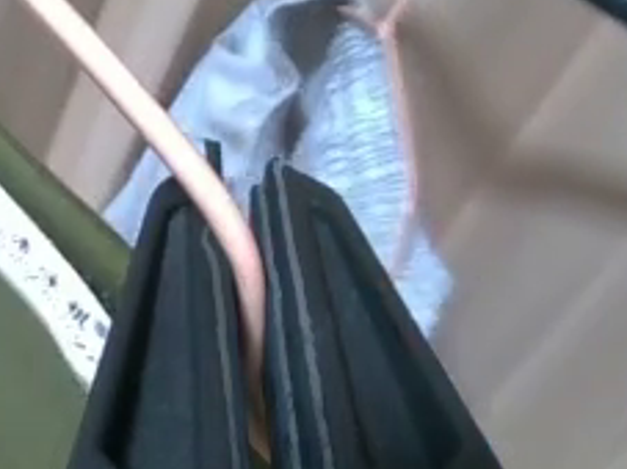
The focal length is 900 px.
Question: camera to point column 426, row 78 distance pls
Report lengths in mm.
Answer: Point column 426, row 78 has a depth from the camera of 652 mm.

Question: Tell me the distance from the viewpoint to point column 423, row 75. Report lengths in mm.
Answer: From where the picture was taken, point column 423, row 75 is about 653 mm away.

Question: How far into the scene is point column 548, row 324, counting from the camera, in mm?
Answer: Point column 548, row 324 lies at roughly 700 mm from the camera.

Question: Report the depth value at point column 156, row 6. Report lengths in mm.
Answer: Relative to the camera, point column 156, row 6 sits at a depth of 707 mm.

Question: I'd like the distance from the camera to point column 567, row 302. Report lengths in mm.
Answer: From the viewpoint of this photo, point column 567, row 302 is 687 mm away.

Question: Can you tell how far point column 421, row 95 is from the camera, in mm?
Answer: As far as I can tell, point column 421, row 95 is 660 mm from the camera.

Question: I'd like to know the distance between point column 423, row 75 and point column 567, row 302. Report lengths in mm.
Answer: A straight line from point column 423, row 75 to point column 567, row 302 would be 197 mm long.

Question: depth of point column 440, row 136
Report lengths in mm.
Answer: Point column 440, row 136 sits 662 mm from the camera.

